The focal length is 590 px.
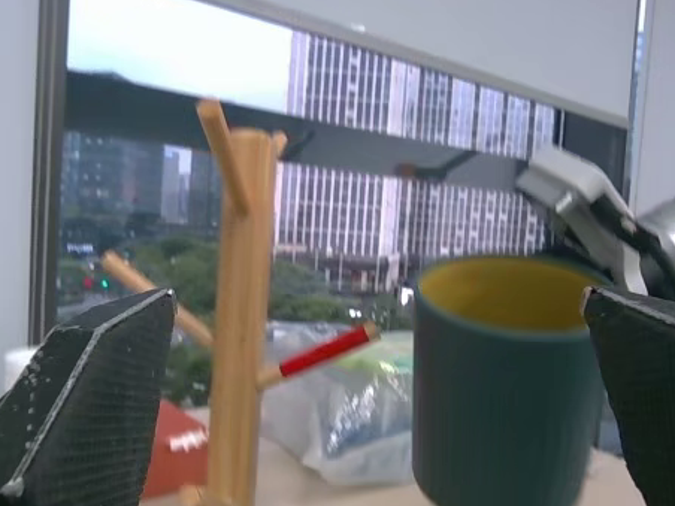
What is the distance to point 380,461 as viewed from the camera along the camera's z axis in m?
0.550

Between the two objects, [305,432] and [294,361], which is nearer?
[294,361]

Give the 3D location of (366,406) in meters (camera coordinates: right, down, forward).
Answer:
(0.028, 0.150, 0.570)

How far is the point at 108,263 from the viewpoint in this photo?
11.37 inches

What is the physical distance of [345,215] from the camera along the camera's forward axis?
3.445 ft

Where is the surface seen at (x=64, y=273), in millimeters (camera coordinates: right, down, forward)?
(-361, 28, 772)

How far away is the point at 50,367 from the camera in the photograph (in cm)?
6.6

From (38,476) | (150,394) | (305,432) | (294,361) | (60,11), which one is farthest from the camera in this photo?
(60,11)

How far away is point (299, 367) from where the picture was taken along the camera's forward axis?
10.60 inches

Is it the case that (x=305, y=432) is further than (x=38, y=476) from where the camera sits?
Yes

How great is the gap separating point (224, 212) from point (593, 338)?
20.2 cm

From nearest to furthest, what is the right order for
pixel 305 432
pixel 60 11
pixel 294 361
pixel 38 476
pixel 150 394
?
1. pixel 38 476
2. pixel 150 394
3. pixel 294 361
4. pixel 305 432
5. pixel 60 11

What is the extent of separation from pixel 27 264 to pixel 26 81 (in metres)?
0.232

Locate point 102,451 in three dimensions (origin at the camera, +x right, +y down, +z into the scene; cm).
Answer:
(-2.8, 2.4, 6.9)

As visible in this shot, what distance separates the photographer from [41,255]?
29.27 inches

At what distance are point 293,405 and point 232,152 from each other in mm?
410

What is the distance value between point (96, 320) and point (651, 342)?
0.242ft

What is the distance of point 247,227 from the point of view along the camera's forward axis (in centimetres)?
27.1

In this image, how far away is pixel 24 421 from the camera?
2.33 inches

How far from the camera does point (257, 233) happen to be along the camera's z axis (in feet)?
0.902
